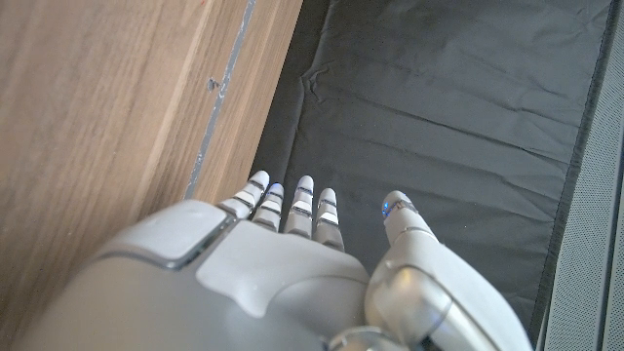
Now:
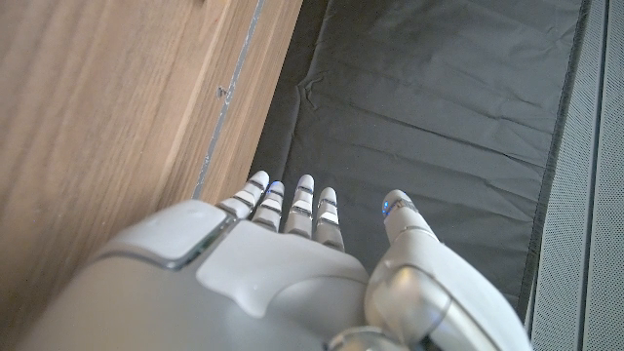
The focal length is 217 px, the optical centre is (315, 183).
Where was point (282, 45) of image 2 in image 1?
[284, 33]
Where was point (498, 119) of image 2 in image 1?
[518, 111]
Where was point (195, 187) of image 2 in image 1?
[187, 187]
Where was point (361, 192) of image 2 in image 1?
[367, 189]
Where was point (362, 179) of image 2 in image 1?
[368, 176]
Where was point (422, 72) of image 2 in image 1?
[435, 61]
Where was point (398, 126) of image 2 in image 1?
[408, 119]
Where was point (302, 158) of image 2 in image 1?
[306, 154]
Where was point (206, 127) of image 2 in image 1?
[196, 122]
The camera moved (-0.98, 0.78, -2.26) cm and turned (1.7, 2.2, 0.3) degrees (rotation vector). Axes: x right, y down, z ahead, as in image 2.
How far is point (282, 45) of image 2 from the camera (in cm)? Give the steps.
In image 1: (284, 33)
Lens distortion: small, but non-square pixels can throw off triangulation
Depth ≈ 50.2 cm
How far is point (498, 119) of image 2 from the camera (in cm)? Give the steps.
In image 1: (518, 111)
Lens distortion: small
With the camera's turn undone = (518, 111) rotated by (-1.7, -2.2, -0.3) degrees = (501, 119)
Disparity in x = 501 − 498 = 3 px, too small to triangulate
Depth ≈ 62.6 cm
